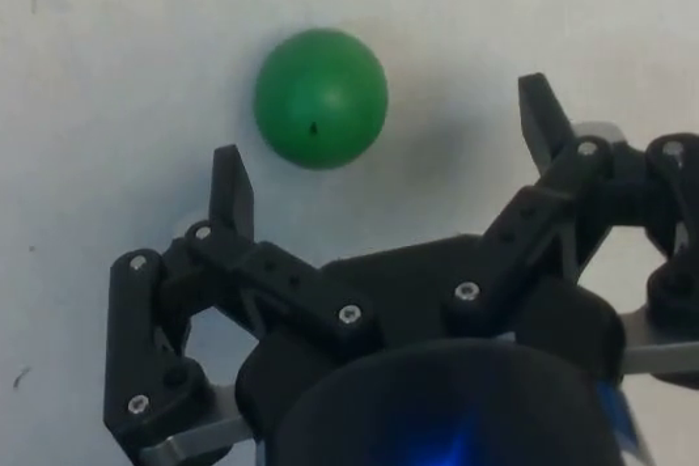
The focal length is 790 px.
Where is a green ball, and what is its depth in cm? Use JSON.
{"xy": [322, 87], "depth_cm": 23.5}
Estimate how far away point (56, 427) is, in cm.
36.4
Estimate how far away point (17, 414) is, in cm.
35.8
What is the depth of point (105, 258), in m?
0.312
